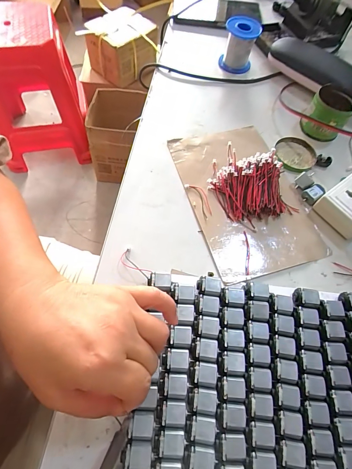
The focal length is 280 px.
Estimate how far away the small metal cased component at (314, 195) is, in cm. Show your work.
Endpoints: (321, 185), (304, 201)
True span ~ 2.9 cm
Apparent span = sqrt((321 - 304)**2 + (201 - 185)**2) = 23 px
Depth = focal length * true span / apparent span = 280 * 2.9 / 23 = 35.3 cm
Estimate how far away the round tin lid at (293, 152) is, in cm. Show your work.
Endpoints: (275, 154), (316, 154)
True span ~ 5.6 cm
Apparent span = 316 - 275 = 41 px
Depth = focal length * true span / apparent span = 280 * 5.6 / 41 = 38.2 cm
